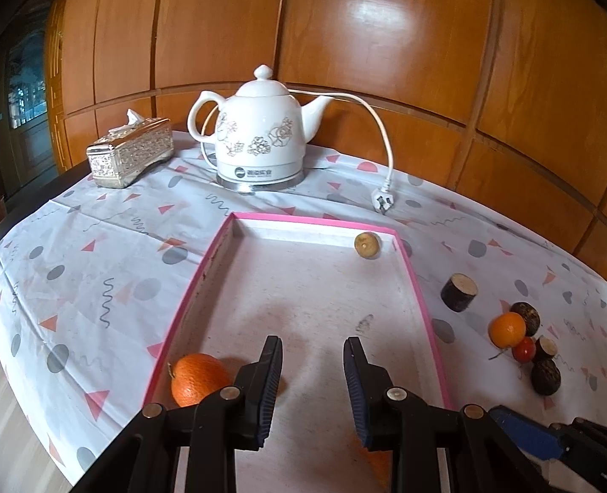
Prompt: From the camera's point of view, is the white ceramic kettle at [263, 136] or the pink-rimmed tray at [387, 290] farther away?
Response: The white ceramic kettle

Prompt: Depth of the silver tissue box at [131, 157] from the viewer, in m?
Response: Approximately 0.398 m

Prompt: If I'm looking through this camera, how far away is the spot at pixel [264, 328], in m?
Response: Approximately 0.197 m

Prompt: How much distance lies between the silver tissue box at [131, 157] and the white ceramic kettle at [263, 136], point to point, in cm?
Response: Approximately 27.5 cm

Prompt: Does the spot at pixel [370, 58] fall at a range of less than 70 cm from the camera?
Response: Yes

